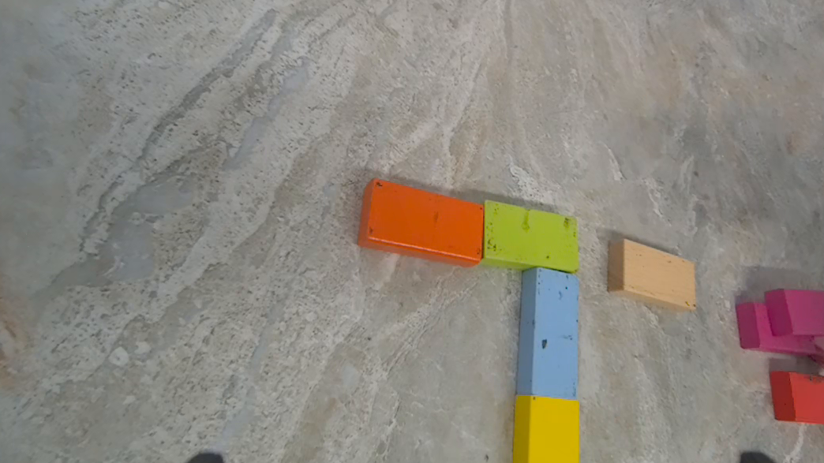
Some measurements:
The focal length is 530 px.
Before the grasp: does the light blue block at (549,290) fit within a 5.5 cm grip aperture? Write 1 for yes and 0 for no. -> 1
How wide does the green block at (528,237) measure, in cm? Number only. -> 2.9
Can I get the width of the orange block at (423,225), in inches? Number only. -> 1.2
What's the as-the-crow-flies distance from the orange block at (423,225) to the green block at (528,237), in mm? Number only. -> 60
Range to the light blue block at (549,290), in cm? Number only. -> 28.0
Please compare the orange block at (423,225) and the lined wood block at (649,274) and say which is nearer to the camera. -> orange block
